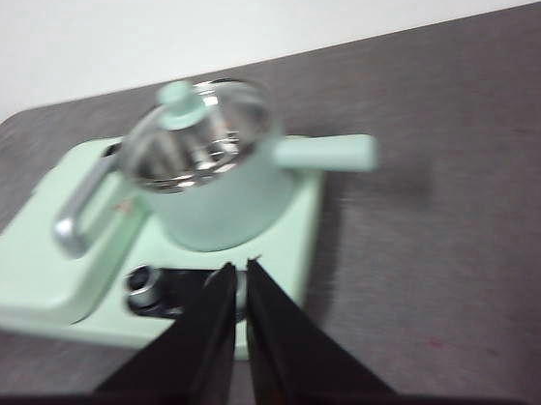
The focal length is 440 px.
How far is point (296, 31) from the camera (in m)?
0.76
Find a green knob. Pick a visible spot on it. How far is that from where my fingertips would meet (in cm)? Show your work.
Where the fingertips would meet: at (242, 276), depth: about 12.3 cm
Green knob: at (185, 105), depth: about 38.9 cm
Ahead = object depth - fingertip depth = 38.9 - 12.3 = 26.6 cm
Right of the fingertips: about -4.9 cm
Down from the fingertips: about -8.8 cm
Straight-line distance = sqrt(ahead^2 + right^2 + down^2) = sqrt(26.6^2 + (-4.9)^2 + (-8.8)^2) = 28.4 cm
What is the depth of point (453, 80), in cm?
56.2
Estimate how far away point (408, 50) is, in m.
0.65
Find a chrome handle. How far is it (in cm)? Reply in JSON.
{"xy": [67, 231], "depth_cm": 40.2}
